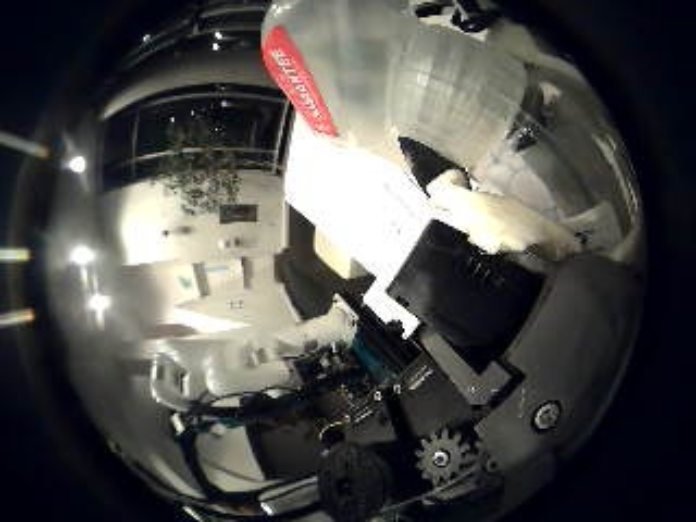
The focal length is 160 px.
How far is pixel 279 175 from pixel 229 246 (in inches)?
67.75

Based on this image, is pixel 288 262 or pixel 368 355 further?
pixel 288 262

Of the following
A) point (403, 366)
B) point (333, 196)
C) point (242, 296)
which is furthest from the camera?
point (242, 296)

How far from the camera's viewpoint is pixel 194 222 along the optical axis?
7.756 ft

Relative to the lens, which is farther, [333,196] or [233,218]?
[233,218]

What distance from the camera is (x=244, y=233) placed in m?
3.015

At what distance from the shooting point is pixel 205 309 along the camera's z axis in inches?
120.95

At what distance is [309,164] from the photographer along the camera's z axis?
796mm

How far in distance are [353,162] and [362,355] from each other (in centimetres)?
64.7

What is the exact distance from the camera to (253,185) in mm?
2761

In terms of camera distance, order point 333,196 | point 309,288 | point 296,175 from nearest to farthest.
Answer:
point 333,196
point 296,175
point 309,288

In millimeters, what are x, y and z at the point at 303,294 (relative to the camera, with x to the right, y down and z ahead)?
(-741, 687, 2927)

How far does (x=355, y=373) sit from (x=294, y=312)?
3.203m

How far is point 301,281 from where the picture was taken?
9.648 feet

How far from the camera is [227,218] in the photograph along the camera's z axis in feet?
8.857

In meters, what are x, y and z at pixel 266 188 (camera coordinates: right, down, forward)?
(-1.514, -1.332, 2.916)

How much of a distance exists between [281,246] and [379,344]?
138.18 inches

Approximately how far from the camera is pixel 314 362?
0.621 meters

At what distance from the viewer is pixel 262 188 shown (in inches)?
112.91

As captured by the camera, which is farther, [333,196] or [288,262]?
[288,262]

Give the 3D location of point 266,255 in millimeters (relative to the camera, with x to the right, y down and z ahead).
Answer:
(-1715, -25, 3467)

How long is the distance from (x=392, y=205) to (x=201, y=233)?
3.541 metres

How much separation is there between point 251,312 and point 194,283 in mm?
1446
